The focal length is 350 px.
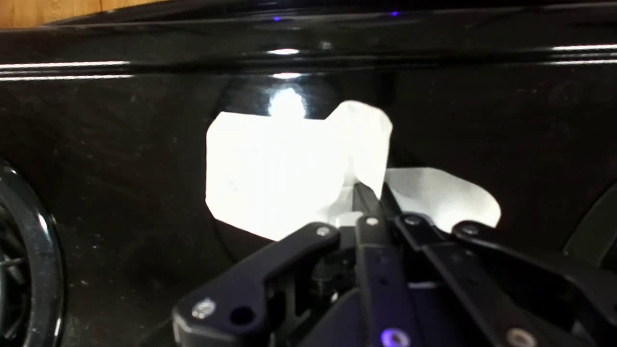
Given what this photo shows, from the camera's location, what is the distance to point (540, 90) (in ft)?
0.576

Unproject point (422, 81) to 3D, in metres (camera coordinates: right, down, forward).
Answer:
(0.057, -0.047, 0.181)

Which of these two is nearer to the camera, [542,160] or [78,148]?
[542,160]

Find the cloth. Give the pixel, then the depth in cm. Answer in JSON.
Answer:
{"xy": [274, 174], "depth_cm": 17.5}

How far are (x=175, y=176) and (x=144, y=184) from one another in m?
0.018

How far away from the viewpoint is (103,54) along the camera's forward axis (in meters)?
0.194

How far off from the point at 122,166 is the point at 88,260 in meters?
0.052

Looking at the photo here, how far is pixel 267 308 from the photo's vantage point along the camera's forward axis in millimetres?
91

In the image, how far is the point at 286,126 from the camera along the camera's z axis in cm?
17.6

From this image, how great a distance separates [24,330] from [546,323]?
0.748 ft

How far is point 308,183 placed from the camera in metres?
0.170

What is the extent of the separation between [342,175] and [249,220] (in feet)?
0.169

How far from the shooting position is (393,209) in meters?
0.141

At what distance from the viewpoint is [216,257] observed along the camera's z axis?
0.180m

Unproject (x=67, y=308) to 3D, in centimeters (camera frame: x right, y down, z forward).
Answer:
(-12.6, 7.0, 18.4)

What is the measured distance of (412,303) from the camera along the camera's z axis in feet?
0.256
